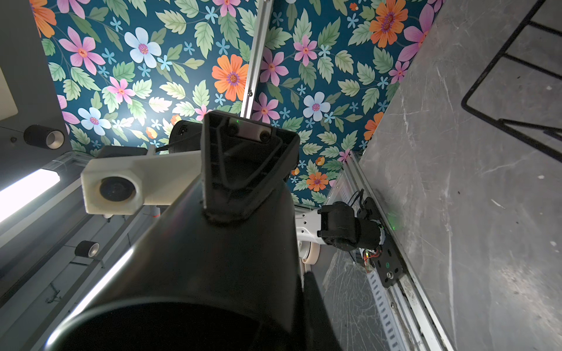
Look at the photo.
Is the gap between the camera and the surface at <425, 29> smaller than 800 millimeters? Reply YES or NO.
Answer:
YES
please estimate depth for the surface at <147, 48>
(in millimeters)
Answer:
Roughly 540 millimeters.
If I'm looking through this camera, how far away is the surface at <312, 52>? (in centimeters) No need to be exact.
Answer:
56 centimeters.
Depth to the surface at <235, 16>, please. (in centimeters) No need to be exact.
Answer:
Roughly 51 centimeters.
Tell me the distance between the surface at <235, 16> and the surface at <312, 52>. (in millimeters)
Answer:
That's roughly 218 millimeters.
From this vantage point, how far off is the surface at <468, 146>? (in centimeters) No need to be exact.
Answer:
It's about 32 centimeters away.
